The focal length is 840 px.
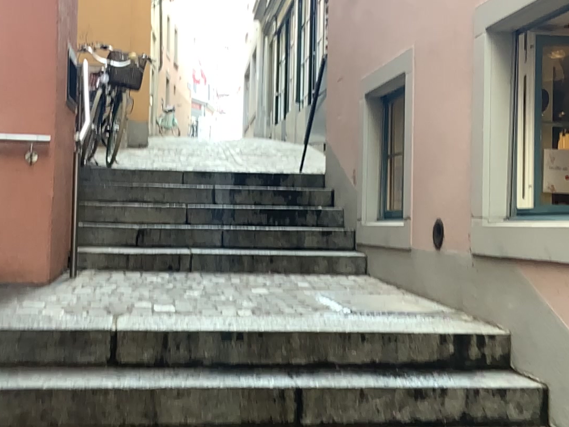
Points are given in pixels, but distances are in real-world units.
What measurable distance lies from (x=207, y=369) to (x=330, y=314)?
0.75 meters

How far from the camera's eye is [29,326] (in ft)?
11.7

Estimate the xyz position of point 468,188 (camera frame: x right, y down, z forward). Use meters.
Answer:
(0.92, -0.13, 4.32)

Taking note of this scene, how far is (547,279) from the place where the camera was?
11.4 feet

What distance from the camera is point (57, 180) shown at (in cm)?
486

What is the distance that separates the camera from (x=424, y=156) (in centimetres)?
494

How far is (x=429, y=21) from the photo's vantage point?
15.9 ft

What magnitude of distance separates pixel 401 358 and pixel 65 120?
2.43 metres

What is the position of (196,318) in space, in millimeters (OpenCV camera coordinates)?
(-407, 482, 3874)

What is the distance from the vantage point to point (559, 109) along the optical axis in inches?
164

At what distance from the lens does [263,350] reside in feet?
12.0

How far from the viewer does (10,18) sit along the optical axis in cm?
471

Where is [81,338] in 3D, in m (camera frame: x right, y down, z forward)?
(-0.85, 0.52, 3.52)

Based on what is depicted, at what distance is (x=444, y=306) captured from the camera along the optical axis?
435 cm
